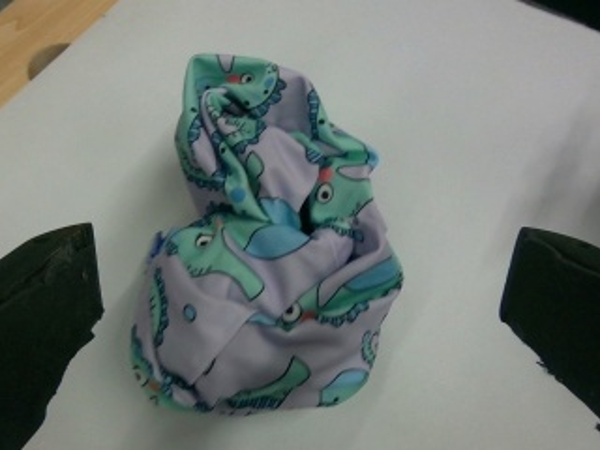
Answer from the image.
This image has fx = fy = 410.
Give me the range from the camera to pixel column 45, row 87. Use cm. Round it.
about 28 cm

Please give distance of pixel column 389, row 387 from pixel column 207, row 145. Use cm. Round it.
about 16 cm

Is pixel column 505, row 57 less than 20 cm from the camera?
no

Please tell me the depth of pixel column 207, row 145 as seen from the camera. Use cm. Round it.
about 18 cm

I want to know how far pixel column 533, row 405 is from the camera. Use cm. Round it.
about 23 cm

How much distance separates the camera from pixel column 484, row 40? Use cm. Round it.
about 33 cm

